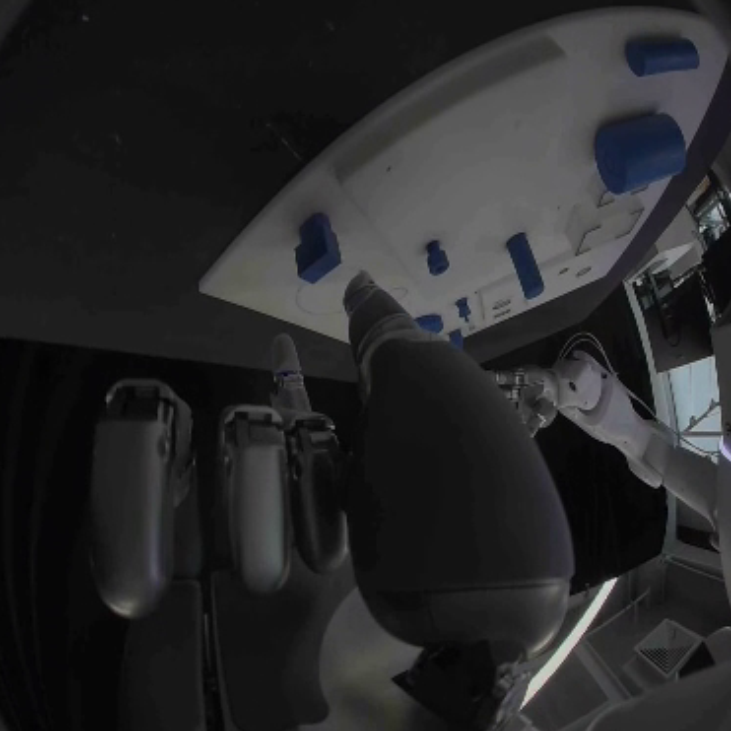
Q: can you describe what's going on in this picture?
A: a robot hand with dark, rounded fingers reaches toward a pale board or tabletop that has several blue objects on it. another light-coloured robot arm is visible on the right, with a cluttered room behind it. much of the surrounding area is very dark.
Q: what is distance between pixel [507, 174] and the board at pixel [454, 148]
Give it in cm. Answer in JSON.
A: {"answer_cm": 4.1}
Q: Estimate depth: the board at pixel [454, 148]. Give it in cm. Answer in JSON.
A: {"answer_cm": 10.3}
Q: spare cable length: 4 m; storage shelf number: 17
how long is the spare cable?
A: 4 m
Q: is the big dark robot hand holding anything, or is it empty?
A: it looks empty
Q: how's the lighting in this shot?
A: it's pretty dim overall, with lots of dark areas and a few brighter spots on the right.
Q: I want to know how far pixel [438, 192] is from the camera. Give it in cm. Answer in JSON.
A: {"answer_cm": 12.4}
